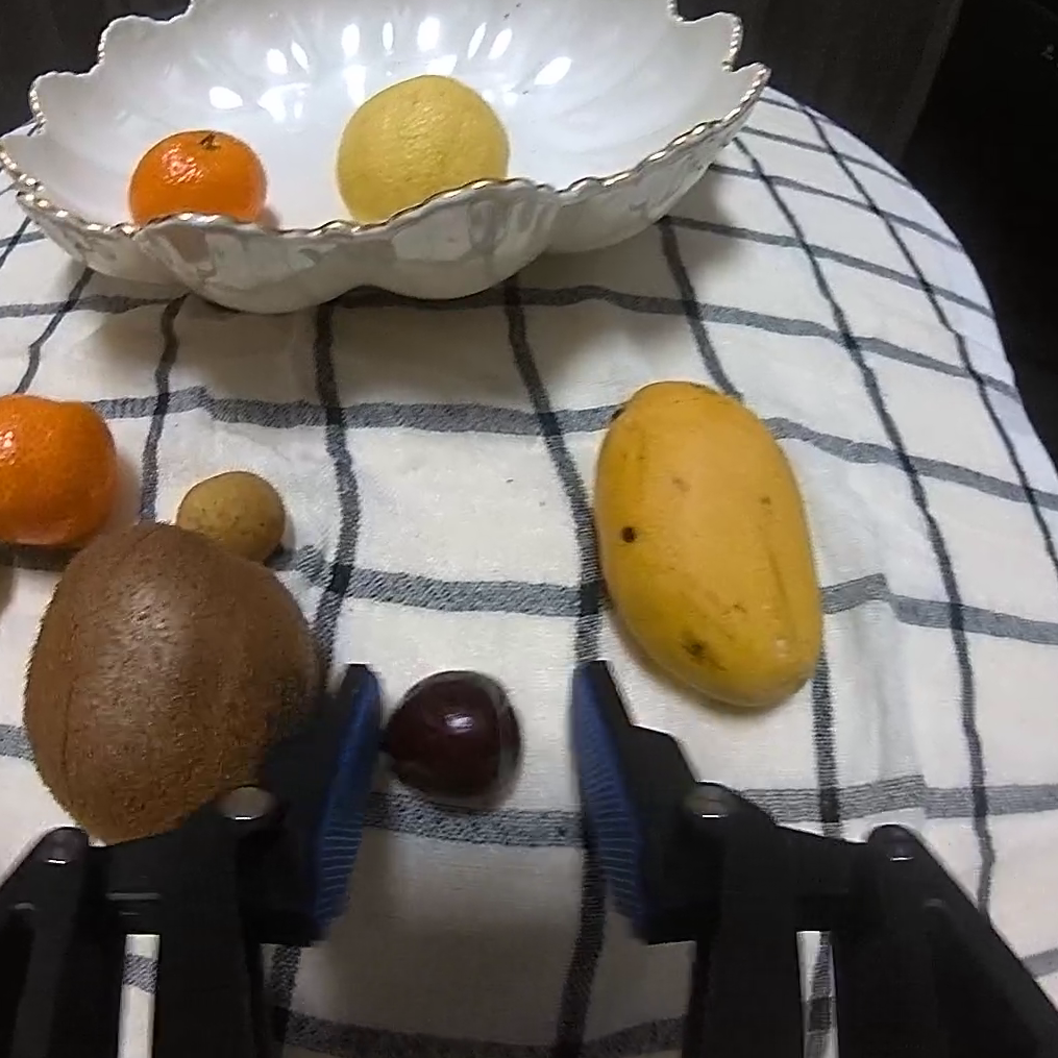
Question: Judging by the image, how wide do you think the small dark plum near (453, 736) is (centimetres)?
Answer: My estimate is 2.5 centimetres.

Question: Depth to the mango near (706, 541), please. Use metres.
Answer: 0.122 metres or so.

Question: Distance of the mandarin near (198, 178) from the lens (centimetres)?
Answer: That's 17.0 centimetres.

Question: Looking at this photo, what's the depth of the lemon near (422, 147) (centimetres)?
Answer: 16.0 centimetres from the camera.

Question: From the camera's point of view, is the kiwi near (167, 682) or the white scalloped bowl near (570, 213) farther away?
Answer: The more distant is the white scalloped bowl.

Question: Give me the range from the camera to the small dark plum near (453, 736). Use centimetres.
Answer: Depth: 11.1 centimetres.

